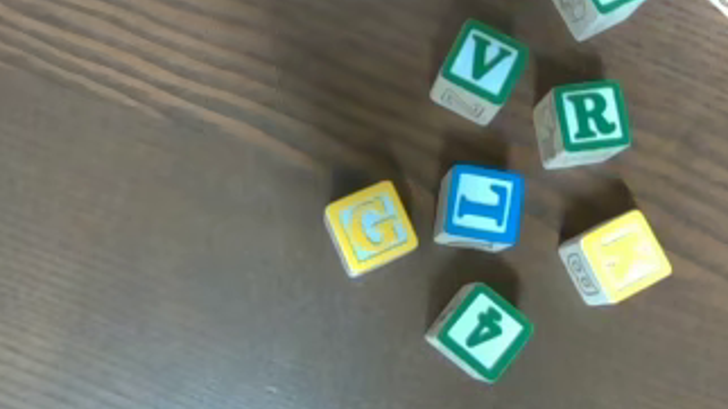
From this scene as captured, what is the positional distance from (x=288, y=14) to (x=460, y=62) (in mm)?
88

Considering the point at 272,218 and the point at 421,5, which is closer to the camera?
the point at 272,218

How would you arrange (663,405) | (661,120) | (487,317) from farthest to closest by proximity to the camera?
1. (661,120)
2. (663,405)
3. (487,317)

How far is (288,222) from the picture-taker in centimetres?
33.1

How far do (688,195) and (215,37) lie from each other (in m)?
0.23

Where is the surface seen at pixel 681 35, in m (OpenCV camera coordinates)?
(0.153, -0.082, 0.358)

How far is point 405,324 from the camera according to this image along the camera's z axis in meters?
0.33

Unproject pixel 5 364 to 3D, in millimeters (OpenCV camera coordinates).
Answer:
(-156, 70, 313)

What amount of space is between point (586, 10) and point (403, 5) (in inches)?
3.30

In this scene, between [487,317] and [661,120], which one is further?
[661,120]

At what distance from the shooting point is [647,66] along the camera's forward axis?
35.4cm

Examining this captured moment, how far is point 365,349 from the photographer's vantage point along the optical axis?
32.4cm

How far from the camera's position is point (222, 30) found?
0.34 m

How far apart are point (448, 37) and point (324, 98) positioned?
66 millimetres

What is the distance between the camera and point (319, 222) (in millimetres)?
332

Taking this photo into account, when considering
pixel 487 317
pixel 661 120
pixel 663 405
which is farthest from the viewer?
pixel 661 120

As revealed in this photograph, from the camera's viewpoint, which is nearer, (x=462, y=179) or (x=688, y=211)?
(x=462, y=179)

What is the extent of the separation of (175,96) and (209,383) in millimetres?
131

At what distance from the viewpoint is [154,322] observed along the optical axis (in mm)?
320

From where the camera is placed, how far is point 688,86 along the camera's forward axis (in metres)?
0.35

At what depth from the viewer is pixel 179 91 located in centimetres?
33.8

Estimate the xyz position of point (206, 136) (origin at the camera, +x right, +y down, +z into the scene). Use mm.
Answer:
(-72, -31, 336)

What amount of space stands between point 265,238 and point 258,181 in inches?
1.02
